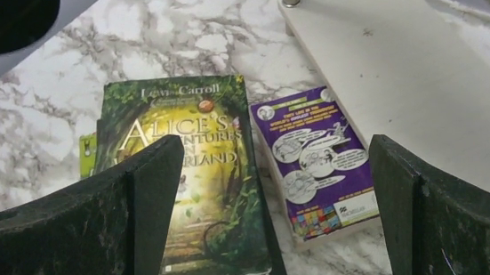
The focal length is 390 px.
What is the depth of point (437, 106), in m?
0.470
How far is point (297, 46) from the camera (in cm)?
62.7
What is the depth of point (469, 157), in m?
0.430
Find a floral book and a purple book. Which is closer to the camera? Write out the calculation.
Floral book: pixel (189, 107), depth ≈ 41.0 cm
Purple book: pixel (312, 144), depth ≈ 49.7 cm
Comparison: 41.0 < 49.7
Answer: floral book
